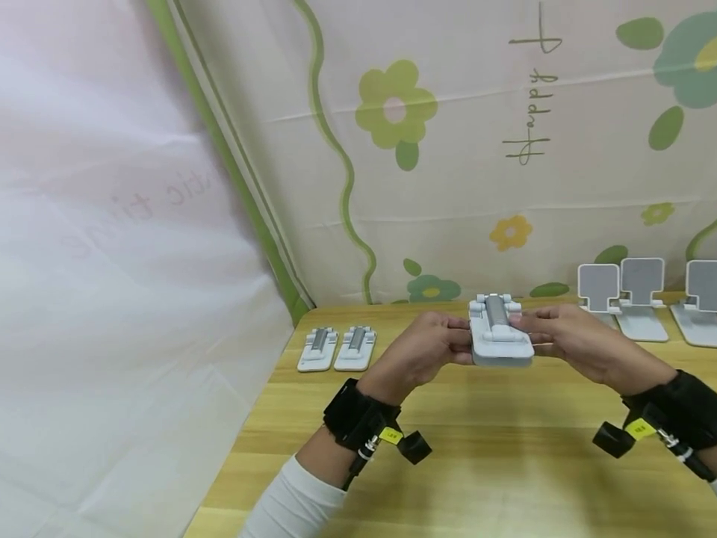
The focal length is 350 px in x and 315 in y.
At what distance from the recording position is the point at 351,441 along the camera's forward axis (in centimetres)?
35.4

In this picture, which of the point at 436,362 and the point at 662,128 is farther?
the point at 662,128

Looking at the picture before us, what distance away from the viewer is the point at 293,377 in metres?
0.68

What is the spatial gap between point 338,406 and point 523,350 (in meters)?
0.21

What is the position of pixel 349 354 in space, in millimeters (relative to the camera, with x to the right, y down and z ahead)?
(-15, 183, 674)

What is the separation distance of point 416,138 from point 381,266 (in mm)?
302

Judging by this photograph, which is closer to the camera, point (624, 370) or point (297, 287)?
point (624, 370)

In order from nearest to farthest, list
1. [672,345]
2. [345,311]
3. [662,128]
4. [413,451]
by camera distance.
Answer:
[413,451] < [662,128] < [672,345] < [345,311]

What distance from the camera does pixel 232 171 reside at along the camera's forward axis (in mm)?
621

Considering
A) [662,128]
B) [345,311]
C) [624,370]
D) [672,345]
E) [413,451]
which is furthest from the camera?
[345,311]

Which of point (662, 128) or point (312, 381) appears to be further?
point (312, 381)

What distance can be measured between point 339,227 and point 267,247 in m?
0.15

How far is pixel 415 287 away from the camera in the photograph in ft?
2.49

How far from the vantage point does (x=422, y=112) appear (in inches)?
20.31

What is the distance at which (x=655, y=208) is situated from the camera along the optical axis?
529mm

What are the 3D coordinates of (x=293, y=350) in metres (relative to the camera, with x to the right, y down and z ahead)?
(-0.133, 0.187, 0.736)

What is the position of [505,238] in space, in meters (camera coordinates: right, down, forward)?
(0.280, -0.064, 0.633)

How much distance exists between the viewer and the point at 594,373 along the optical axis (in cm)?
32.7

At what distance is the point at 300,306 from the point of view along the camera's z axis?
836 millimetres

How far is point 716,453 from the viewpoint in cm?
25.6

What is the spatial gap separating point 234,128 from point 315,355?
0.48 m

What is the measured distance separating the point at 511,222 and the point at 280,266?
0.48 meters

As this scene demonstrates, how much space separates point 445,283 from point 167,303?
0.51m
